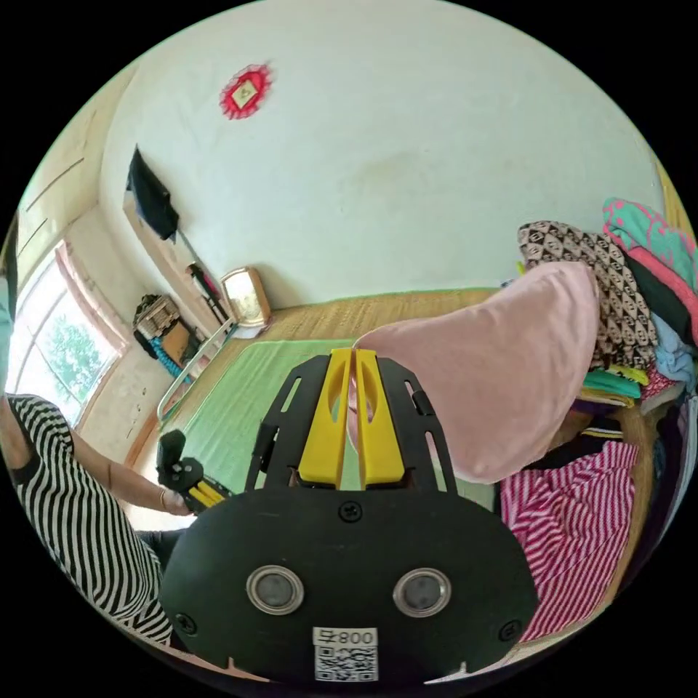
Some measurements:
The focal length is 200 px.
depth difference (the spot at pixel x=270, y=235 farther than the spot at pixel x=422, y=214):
246mm
